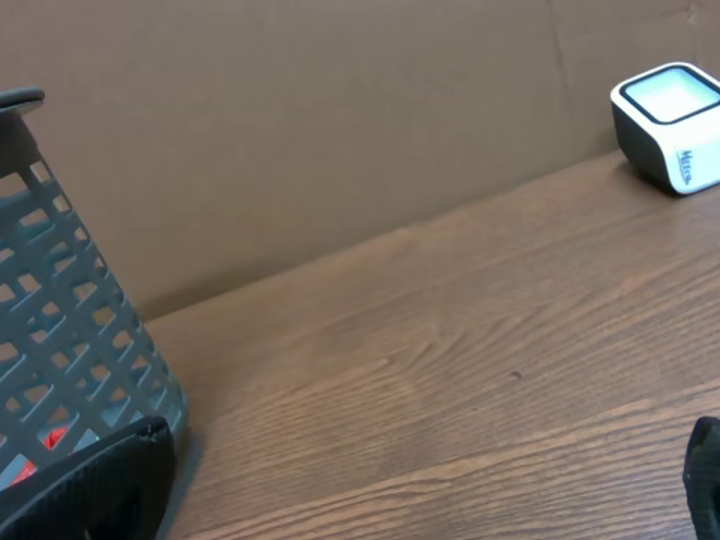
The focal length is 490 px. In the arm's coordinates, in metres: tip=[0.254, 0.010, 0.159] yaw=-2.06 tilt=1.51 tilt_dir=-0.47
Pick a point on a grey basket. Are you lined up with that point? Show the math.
Grey basket: at (54, 374)
Where the gripper would land if lowered straight down: below the image
Offset right in the image ≈ -0.227 m
Offset up in the image ≈ 0.137 m
Image right, in the arm's axes = (cos(yaw), sin(yaw)) = (cos(-2.06), sin(-2.06)) = (-0.470, -0.883)
Image up, in the arm's axes = (-sin(yaw), cos(yaw)) = (0.883, -0.470)
Move = offset right · image right + offset up · image up = -0.227 · (-0.470, -0.883) + 0.137 · (0.883, -0.470) = (0.228, 0.136) m
Goal = tip + move = (0.254, 0.010) + (0.228, 0.136) = (0.482, 0.146) m
Length of the move = √(0.228² + 0.136²) = 0.265 m
Lined up (within 0.02 m)? 0.265 ≥ 0.02, so no
